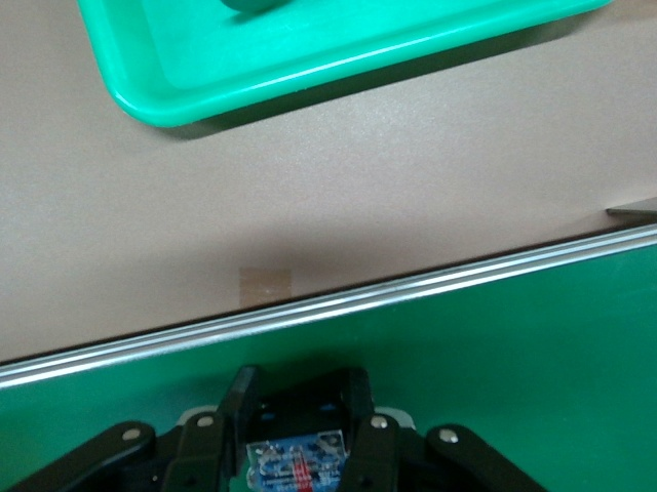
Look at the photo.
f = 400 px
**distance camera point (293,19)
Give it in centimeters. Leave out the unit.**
19.9

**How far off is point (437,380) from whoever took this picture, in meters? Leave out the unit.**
0.155

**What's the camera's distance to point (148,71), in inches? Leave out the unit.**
7.7

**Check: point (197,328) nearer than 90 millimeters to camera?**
no

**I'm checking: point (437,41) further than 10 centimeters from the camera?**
yes

